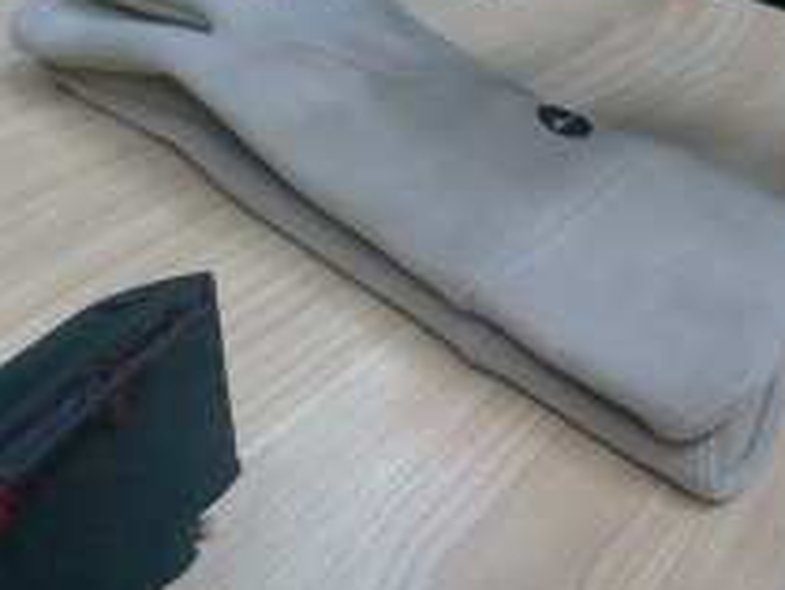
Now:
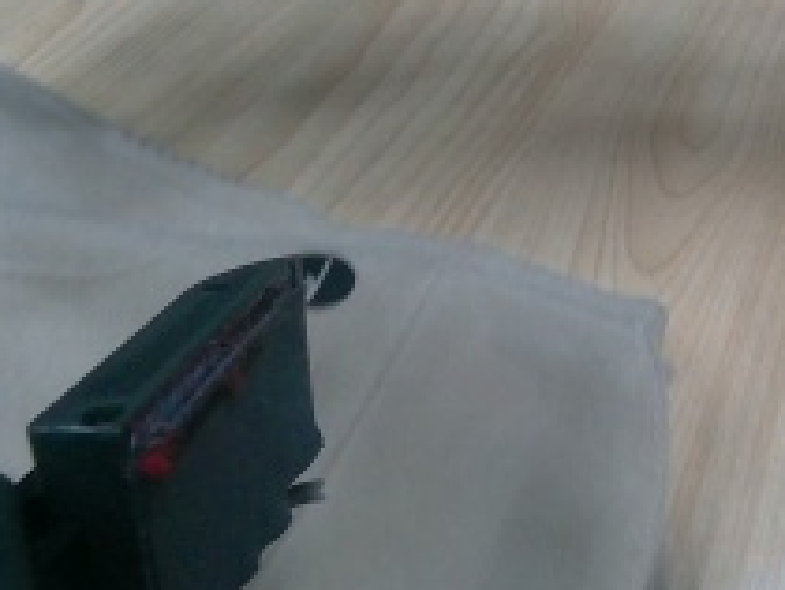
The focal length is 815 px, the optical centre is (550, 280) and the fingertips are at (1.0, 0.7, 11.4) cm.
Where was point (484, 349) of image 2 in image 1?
[679, 196]
